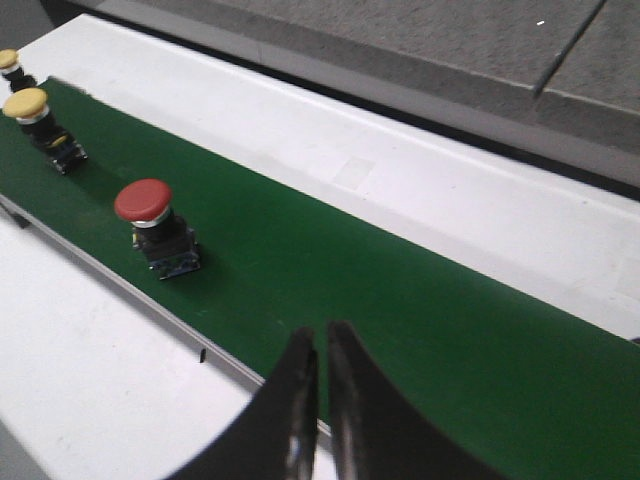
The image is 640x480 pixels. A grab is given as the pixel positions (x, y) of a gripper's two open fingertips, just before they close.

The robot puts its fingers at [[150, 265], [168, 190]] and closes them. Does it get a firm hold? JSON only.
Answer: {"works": true}

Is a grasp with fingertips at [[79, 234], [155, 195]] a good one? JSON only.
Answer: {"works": false, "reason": "slips"}

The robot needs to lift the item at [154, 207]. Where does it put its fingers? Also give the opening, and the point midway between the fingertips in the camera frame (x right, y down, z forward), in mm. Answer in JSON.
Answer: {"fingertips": [[120, 247], [197, 206]], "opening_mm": 60, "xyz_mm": [-113, -1, 355]}

